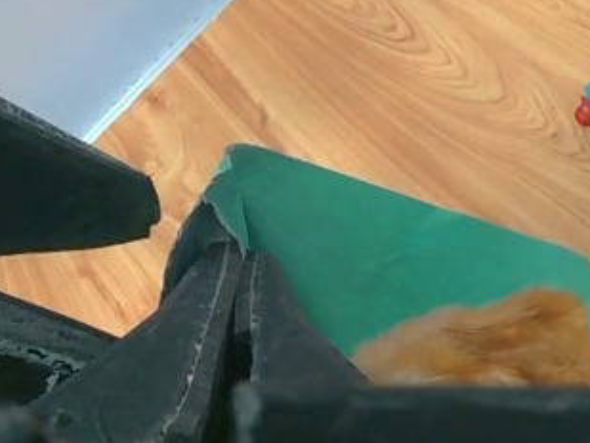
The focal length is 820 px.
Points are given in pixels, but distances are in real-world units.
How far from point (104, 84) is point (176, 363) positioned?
66.1 cm

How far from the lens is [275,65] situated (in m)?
0.621

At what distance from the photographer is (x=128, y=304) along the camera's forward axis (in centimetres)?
60.1

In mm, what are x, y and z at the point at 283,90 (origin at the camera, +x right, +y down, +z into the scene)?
(-9, -98, 610)

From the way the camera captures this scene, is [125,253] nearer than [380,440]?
No

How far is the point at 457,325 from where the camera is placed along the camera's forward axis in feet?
0.616

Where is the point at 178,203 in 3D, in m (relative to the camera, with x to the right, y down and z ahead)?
(-0.088, -0.014, 0.616)

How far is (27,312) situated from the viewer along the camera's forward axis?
12.2 cm

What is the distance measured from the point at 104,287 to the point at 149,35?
0.767 ft

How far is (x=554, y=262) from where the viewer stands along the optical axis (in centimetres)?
20.3

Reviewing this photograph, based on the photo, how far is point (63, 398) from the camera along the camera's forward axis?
0.081 metres

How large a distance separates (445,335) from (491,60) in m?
0.392

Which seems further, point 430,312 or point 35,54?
point 35,54

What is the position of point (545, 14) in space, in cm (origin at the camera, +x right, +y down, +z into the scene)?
(16.5, -13.7, 53.6)

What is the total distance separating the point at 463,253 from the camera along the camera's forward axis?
193mm

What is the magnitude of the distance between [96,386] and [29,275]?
0.604 m

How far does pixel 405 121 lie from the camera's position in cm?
55.4

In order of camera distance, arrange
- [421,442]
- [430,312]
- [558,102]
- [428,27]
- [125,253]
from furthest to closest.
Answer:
1. [125,253]
2. [428,27]
3. [558,102]
4. [430,312]
5. [421,442]

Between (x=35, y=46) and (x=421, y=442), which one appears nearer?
(x=421, y=442)

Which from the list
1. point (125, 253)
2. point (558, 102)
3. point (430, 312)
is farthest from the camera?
point (125, 253)

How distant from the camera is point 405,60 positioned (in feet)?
1.875

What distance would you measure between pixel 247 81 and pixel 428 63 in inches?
5.73

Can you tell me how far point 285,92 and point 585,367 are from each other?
434 mm
